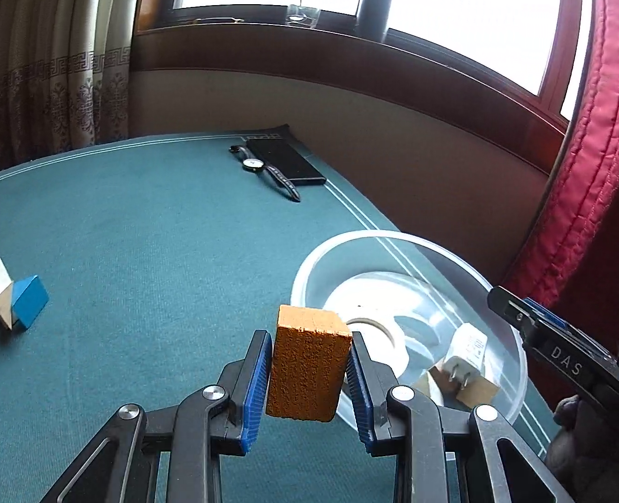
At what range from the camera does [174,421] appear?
0.205 ft

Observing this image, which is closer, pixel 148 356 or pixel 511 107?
pixel 148 356

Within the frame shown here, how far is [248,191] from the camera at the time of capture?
1.186 feet

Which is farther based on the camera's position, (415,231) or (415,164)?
(415,231)

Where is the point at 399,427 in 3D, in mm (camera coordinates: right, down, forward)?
(25, 49, 66)

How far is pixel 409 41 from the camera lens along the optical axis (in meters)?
0.47

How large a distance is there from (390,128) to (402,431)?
1.879 feet

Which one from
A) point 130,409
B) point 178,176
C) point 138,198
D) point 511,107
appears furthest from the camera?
point 511,107

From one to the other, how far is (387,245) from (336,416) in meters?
0.19

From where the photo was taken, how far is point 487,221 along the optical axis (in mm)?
586

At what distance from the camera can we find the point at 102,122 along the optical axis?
55.4 centimetres

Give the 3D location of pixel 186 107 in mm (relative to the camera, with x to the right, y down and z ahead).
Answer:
(-291, -347, 573)

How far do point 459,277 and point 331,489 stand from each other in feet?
0.83

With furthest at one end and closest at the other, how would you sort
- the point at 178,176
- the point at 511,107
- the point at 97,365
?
the point at 511,107, the point at 178,176, the point at 97,365

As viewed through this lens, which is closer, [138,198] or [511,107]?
[138,198]

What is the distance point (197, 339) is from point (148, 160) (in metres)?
0.33

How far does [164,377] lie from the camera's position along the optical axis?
0.16 m

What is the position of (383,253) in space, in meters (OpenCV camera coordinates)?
(0.082, 0.002, 0.309)

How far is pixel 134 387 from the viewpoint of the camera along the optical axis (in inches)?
5.88

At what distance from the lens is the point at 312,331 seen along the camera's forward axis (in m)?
0.10

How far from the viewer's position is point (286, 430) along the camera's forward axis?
0.512 ft

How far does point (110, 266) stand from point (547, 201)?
70.2cm

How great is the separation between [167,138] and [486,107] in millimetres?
627
